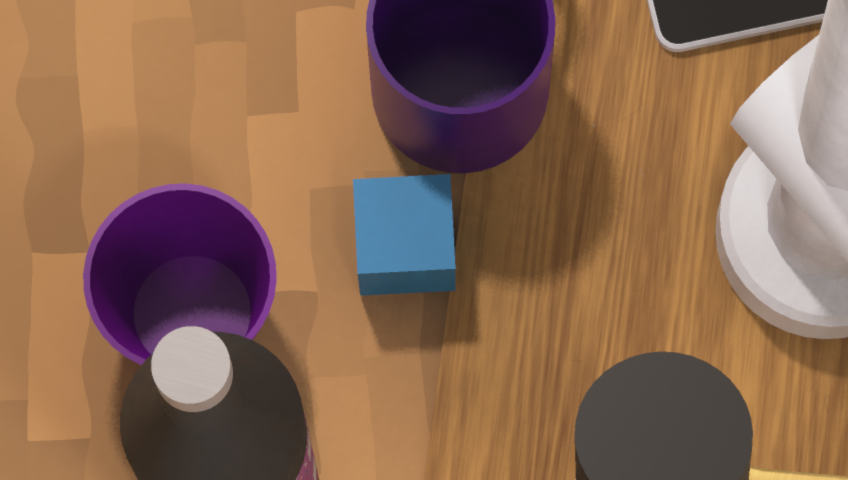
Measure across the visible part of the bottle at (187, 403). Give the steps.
True size ≈ 7.4 cm
Edge pixels: (122, 403), (301, 403)
Apparent size = 301 - 122 = 179 px
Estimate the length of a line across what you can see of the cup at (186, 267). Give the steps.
True size ≈ 8.6 cm
Edge pixels: (84, 290), (271, 248)
Apparent size = √((271 - 84)² + (290 - 248)²) = 192 px
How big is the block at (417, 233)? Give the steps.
True size ≈ 4.4 cm
Edge pixels: (356, 237), (452, 232)
Apparent size = √((452 - 356)² + (237 - 232)²) = 96 px
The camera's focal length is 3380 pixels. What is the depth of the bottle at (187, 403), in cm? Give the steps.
Distance from the camera = focal length × true size / apparent size = 3380 × 7.4 / 179 = 139.7 cm
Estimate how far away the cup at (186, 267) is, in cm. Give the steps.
Distance from the camera = focal length × true size / apparent size = 3380 × 8.6 / 192 = 151.4 cm
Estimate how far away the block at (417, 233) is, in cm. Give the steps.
Distance from the camera = focal length × true size / apparent size = 3380 × 4.4 / 96 = 154.9 cm
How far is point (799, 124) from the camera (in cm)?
140.1
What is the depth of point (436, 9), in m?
1.622
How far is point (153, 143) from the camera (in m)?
1.614
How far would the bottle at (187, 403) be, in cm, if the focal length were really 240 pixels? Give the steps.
Distance from the camera = focal length × true size / apparent size = 240 × 7.4 / 179 = 9.9 cm
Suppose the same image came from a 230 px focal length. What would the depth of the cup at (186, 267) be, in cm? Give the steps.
Distance from the camera = focal length × true size / apparent size = 230 × 8.6 / 192 = 10.3 cm
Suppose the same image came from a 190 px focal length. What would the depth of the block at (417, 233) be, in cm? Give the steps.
Distance from the camera = focal length × true size / apparent size = 190 × 4.4 / 96 = 8.7 cm
